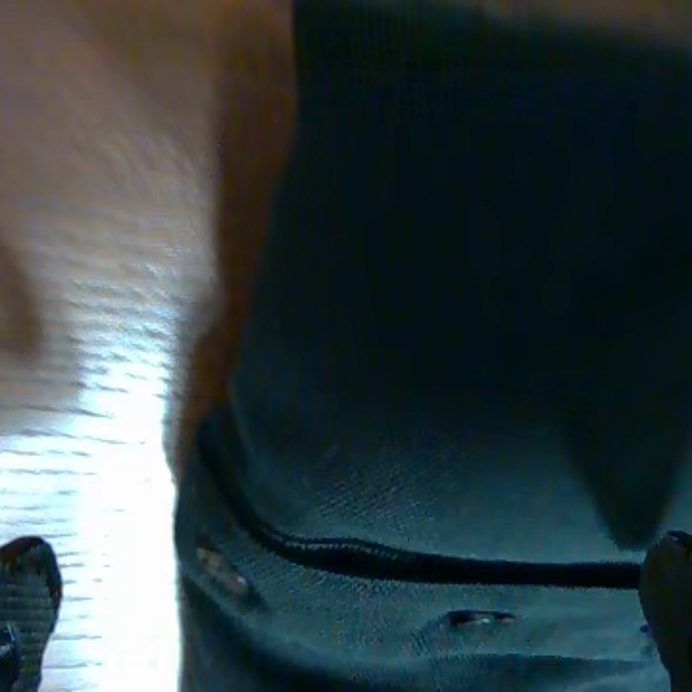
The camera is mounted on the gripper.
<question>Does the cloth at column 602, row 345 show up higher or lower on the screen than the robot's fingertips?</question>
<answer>Higher.</answer>
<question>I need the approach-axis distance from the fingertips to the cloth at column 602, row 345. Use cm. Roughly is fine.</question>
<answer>5 cm.</answer>
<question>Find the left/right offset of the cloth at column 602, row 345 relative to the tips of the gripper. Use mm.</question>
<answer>54 mm right.</answer>
